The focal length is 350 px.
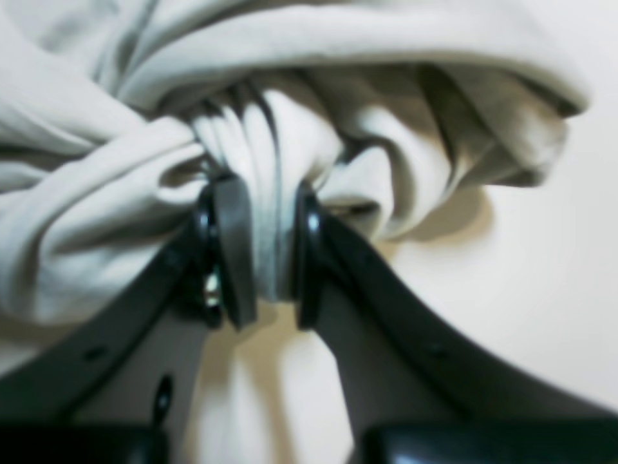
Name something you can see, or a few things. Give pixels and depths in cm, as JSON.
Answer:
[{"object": "table", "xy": [566, 310], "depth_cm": 20.9}]

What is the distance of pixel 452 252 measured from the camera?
19.9cm

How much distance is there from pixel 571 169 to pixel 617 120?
0.043 metres

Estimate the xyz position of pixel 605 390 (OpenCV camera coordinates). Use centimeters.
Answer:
(16.2, 8.7, 21.0)

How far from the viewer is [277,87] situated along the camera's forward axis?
108 mm

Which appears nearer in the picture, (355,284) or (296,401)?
(355,284)

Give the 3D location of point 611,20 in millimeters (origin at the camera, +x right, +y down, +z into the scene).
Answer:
(177, -125, 226)

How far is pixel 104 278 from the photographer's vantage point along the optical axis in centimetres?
10.7

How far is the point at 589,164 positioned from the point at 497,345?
115mm

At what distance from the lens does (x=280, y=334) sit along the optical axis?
178 millimetres

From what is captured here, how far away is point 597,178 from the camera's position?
217 millimetres

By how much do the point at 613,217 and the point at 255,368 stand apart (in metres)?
0.216

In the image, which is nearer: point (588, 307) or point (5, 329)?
point (5, 329)

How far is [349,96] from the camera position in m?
0.112

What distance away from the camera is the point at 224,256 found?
9.4cm

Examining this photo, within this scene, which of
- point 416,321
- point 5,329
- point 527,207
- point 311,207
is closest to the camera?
point 416,321

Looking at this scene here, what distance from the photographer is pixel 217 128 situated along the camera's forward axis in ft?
0.347

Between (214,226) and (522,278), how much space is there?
0.594ft
